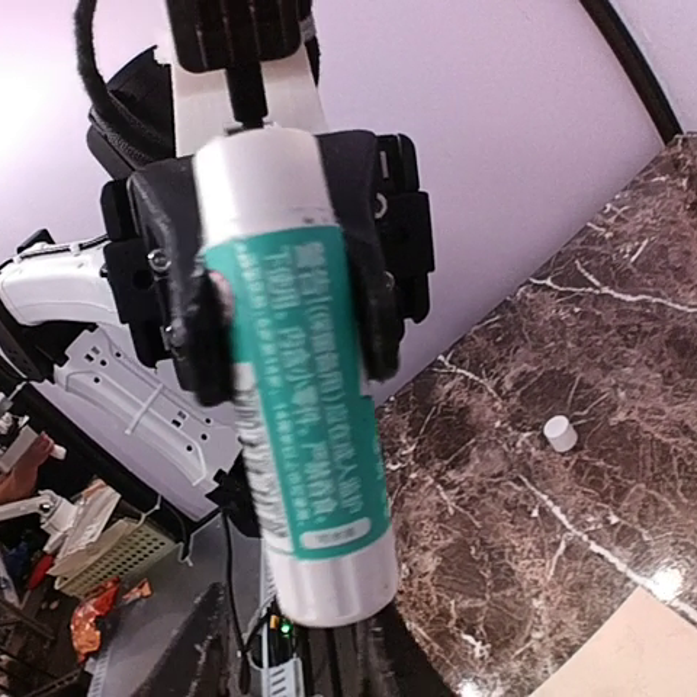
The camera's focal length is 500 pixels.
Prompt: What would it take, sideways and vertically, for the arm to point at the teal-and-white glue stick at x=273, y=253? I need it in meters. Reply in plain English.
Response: The move is 0.003 m to the left and 0.069 m up.

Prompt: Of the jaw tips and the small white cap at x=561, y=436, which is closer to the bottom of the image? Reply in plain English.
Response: The jaw tips are nearer the bottom of the image than the small white cap at x=561, y=436.

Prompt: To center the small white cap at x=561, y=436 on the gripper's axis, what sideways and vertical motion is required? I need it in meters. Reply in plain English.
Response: To center the small white cap at x=561, y=436 on the tool axis, the gripper moves 0.223 m to the right and 0.137 m down.

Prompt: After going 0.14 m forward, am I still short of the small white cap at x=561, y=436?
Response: yes

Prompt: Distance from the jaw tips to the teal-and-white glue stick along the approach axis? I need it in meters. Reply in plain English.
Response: About 0.007 m.

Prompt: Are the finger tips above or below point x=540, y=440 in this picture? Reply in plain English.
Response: The finger tips appear below point x=540, y=440 in the picture.

